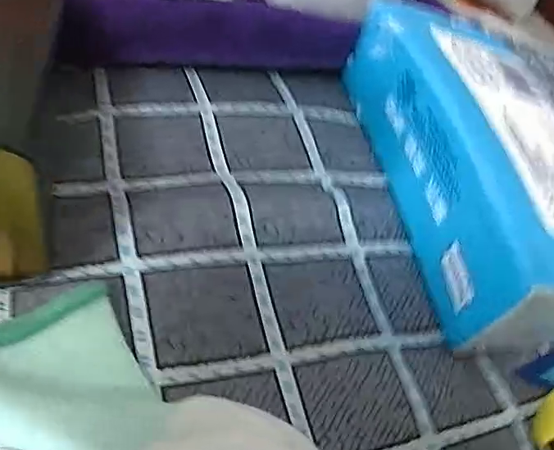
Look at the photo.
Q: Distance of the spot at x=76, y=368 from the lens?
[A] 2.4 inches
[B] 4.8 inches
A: [B] 4.8 inches
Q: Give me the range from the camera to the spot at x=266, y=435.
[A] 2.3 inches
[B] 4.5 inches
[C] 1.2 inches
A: [B] 4.5 inches
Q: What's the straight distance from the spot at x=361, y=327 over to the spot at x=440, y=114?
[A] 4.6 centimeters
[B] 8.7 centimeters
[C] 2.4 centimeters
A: [B] 8.7 centimeters
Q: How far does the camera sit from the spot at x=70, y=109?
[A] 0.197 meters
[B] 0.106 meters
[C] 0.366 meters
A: [A] 0.197 meters
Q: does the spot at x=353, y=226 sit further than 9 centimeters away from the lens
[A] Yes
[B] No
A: [A] Yes
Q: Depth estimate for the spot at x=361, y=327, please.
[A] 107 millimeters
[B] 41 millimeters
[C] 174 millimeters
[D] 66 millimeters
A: [C] 174 millimeters
